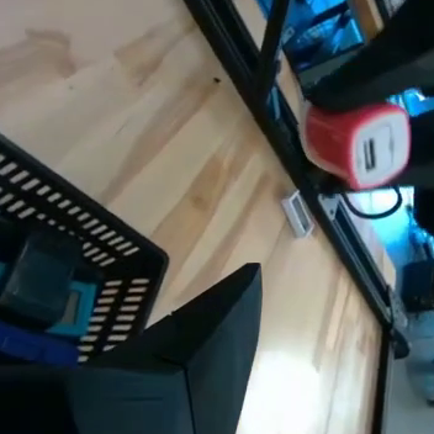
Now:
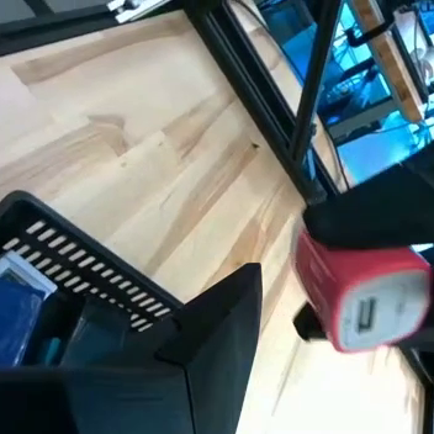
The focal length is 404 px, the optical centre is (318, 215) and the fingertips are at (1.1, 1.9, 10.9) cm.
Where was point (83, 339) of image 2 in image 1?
[30, 265]
